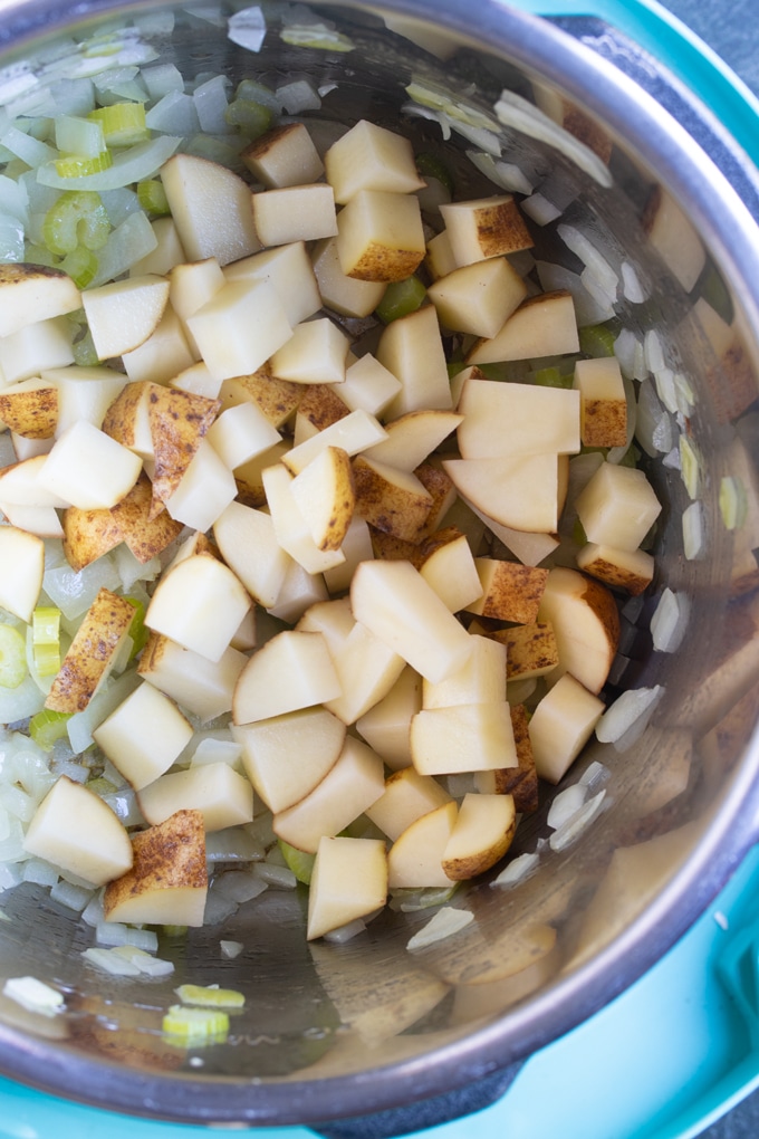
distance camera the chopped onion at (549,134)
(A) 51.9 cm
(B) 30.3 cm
B
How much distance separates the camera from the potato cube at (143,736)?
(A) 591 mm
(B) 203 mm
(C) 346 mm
C
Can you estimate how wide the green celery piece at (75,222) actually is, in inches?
0.6 in
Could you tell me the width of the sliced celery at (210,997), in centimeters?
0.5 cm
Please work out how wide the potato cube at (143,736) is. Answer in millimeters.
22 mm
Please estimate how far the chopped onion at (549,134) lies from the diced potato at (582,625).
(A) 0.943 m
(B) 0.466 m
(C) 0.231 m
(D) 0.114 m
D
